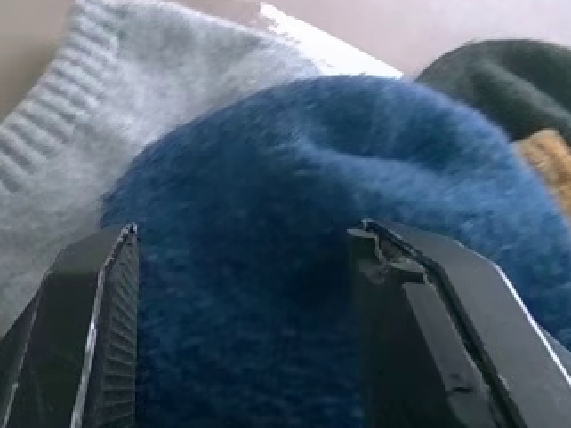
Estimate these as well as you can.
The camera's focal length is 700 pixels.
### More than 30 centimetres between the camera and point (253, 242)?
No

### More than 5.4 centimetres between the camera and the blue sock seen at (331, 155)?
Yes

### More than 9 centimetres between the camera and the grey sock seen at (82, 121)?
Yes

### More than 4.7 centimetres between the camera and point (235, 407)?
Yes

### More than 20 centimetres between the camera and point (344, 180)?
No

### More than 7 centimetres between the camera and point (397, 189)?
Yes

